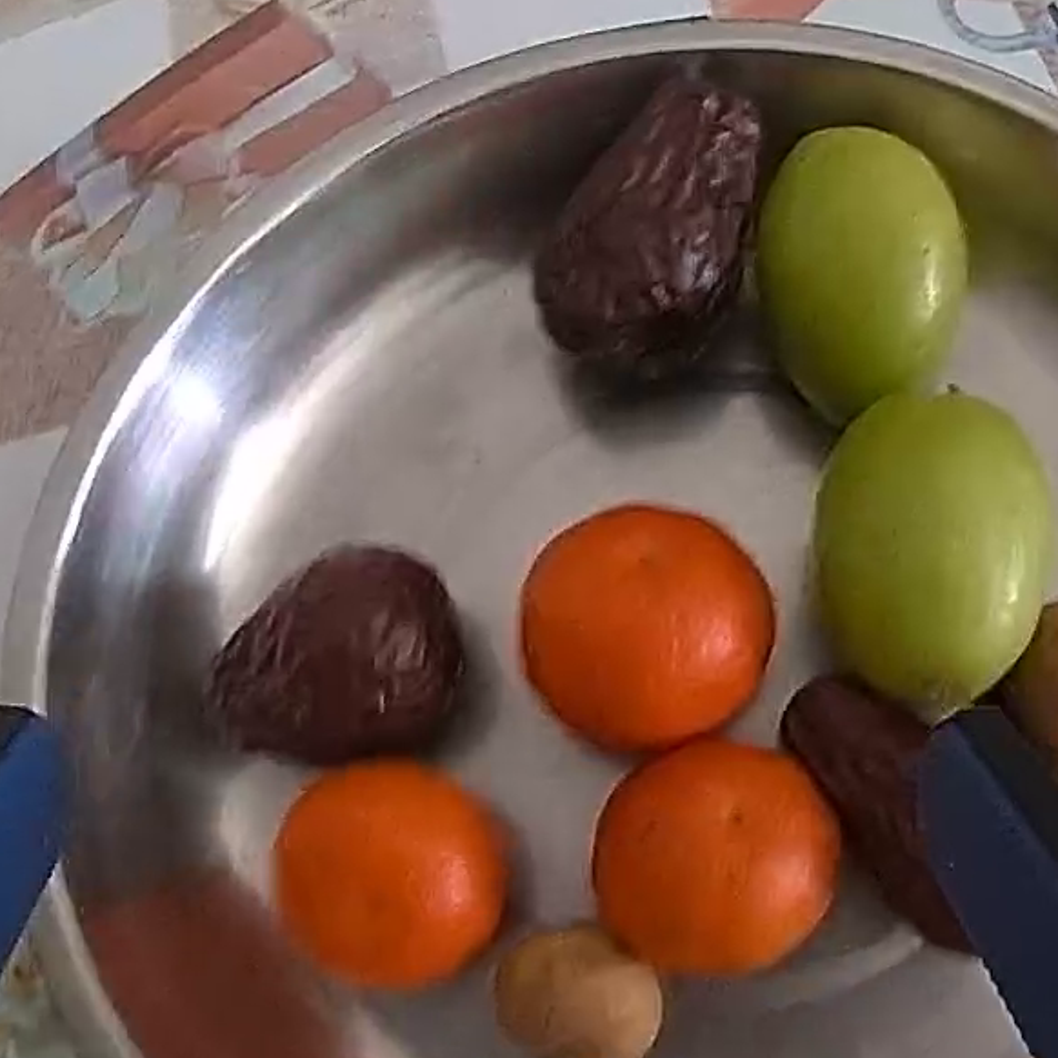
1. Asked to hand over the right-hand one of the two as seen in the picture, which would you give, the green fruit seen at column 858, row 240 or the orange seen at column 648, row 618?
the green fruit
2. If a banner gradually covered the image from the top down, which of the orange seen at column 648, row 618 or the green fruit seen at column 858, row 240 would be hidden first?
the green fruit
3. Which way, leftward or rightward in the camera's view, must the green fruit seen at column 858, row 240 be slid to knock into the wrinkled date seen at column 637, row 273?
leftward
